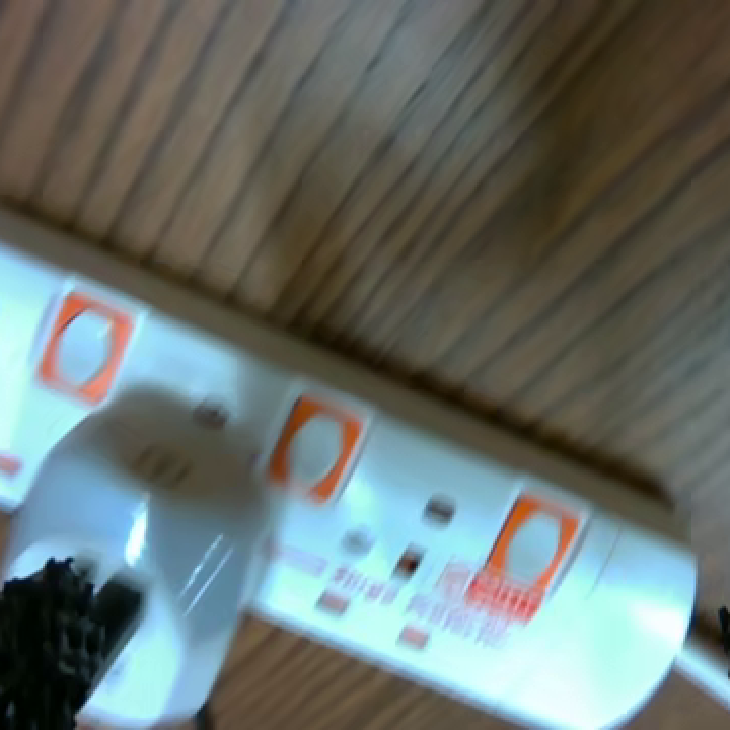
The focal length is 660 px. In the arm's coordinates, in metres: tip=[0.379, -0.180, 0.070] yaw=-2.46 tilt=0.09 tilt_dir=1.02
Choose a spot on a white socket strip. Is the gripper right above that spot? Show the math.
White socket strip: at (475, 564)
Going straight down, the gripper lands at: (453, 374)
Error right in the picture: about 0.007 m
Error up in the picture: about -0.037 m
Picture right, in the arm's axes = (cos(yaw), sin(yaw)) = (cos(-2.46), sin(-2.46)) = (-0.777, -0.630)
Picture up, in the arm's axes = (-sin(yaw), cos(yaw)) = (0.630, -0.777)
Move = error right * picture right + error up * picture up = 0.007 * (-0.777, -0.630) + (-0.037) * (0.630, -0.777) = (-0.029, 0.024) m
New position = tip + move = (0.379, -0.180) + (-0.029, 0.024) = (0.350, -0.156) m
Distance to move = sqrt((-0.029)^2 + 0.024^2) = 0.038 m
Lined up (within 0.02 m)? 0.038 >= 0.02, so no
